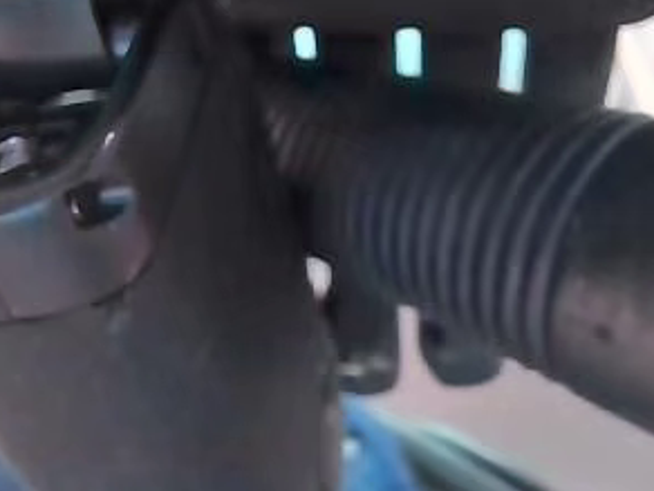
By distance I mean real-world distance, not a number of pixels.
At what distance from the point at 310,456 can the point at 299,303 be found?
21 millimetres

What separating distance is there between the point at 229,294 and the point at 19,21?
0.103 ft

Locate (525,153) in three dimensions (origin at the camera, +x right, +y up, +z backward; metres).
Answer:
(0.020, 0.009, -0.067)

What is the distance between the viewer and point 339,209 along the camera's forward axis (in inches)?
3.11

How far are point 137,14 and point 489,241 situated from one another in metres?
0.040

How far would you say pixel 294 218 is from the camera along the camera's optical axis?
83 mm

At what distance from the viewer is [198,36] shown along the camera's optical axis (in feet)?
0.213

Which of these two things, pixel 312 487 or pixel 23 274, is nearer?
pixel 23 274

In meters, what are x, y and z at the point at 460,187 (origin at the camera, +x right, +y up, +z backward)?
(0.014, 0.006, -0.070)

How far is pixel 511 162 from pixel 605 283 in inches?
0.62

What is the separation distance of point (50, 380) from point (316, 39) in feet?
0.166

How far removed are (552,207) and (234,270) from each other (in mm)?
33

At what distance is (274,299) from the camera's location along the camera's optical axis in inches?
3.02

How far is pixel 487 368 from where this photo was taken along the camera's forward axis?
0.407 ft

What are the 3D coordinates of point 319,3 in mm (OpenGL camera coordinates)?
(-1, 24, -69)

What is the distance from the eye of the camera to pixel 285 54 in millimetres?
87

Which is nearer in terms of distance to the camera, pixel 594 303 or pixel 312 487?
pixel 594 303

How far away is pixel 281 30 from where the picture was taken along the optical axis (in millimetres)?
79

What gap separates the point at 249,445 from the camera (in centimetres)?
7.9

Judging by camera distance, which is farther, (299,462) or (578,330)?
(299,462)

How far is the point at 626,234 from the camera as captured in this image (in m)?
0.060
